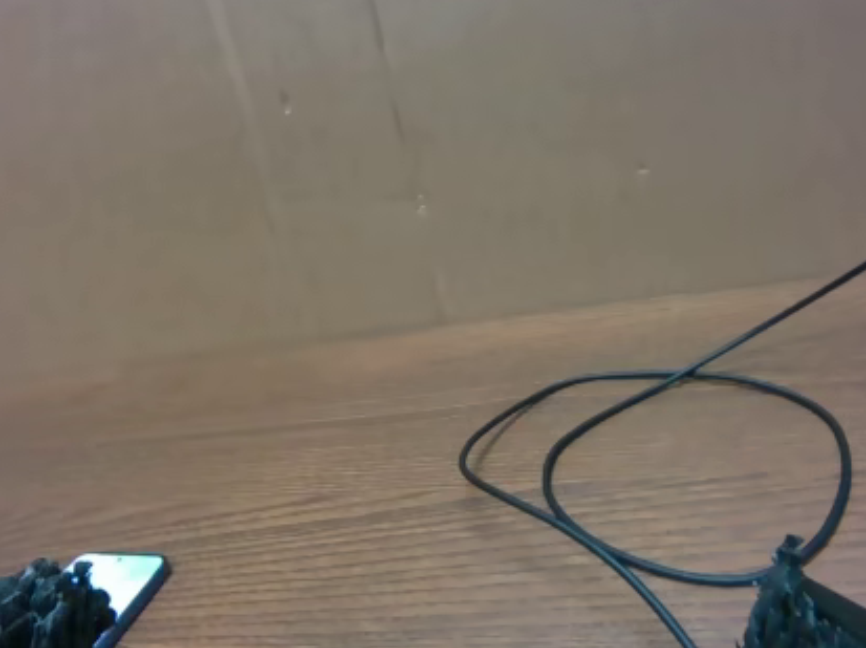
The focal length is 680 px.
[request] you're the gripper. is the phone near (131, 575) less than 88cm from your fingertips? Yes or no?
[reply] Yes
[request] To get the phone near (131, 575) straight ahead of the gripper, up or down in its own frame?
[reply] Down
